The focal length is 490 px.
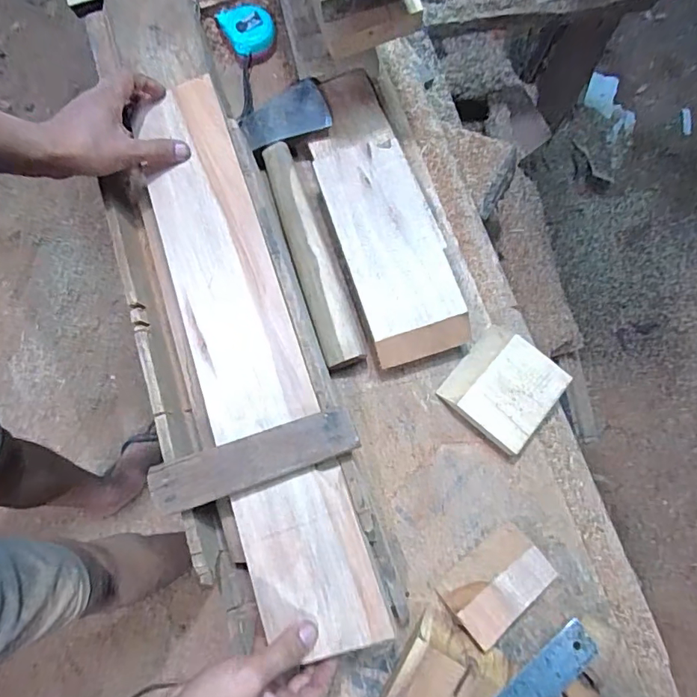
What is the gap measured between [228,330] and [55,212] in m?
1.13

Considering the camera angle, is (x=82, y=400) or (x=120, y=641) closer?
(x=120, y=641)

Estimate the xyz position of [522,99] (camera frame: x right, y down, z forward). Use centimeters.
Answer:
(40.9, -58.7, 114.3)

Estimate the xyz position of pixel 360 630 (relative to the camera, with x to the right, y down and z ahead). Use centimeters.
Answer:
(1.0, 23.4, 40.4)

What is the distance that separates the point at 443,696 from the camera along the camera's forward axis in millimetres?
450

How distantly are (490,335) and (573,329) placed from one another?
0.62 meters

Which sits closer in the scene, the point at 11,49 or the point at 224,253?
the point at 224,253

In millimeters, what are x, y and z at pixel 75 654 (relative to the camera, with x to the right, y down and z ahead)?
(-590, 661, 1049)

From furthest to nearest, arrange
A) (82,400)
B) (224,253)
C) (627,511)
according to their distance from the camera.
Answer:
(627,511) > (82,400) > (224,253)

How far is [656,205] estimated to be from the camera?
1.54 meters

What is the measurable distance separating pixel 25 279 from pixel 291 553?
123.4 centimetres

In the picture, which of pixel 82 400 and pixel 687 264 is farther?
pixel 687 264

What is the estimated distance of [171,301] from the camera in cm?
52.2

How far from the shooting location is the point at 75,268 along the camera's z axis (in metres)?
1.29

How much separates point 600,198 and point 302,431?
4.915ft

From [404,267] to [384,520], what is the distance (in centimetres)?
27.5

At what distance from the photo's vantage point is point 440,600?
494 mm

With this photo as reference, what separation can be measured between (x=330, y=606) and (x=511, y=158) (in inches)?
27.97

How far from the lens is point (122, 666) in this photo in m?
1.04

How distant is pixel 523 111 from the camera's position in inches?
45.46

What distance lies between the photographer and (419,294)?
523mm

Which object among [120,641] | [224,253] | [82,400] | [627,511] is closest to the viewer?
[224,253]

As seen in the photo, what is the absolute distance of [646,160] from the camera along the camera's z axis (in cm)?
159.9
